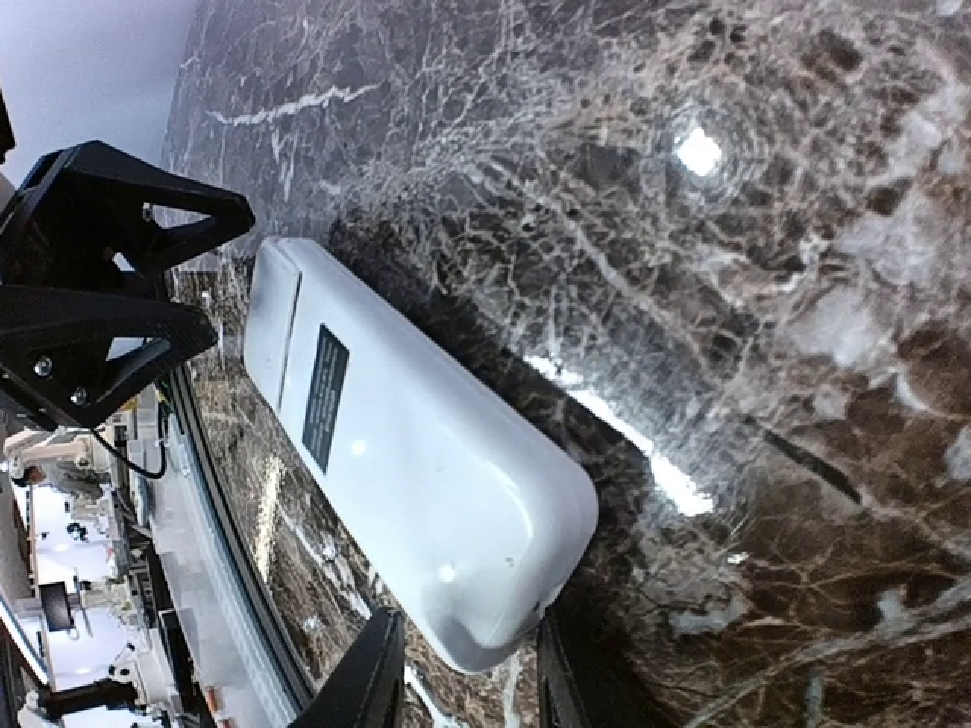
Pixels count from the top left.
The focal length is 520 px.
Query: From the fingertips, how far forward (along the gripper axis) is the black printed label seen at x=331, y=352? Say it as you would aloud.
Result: Five centimetres
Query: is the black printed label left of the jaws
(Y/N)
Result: Y
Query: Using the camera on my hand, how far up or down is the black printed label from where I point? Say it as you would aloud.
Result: Up: four centimetres
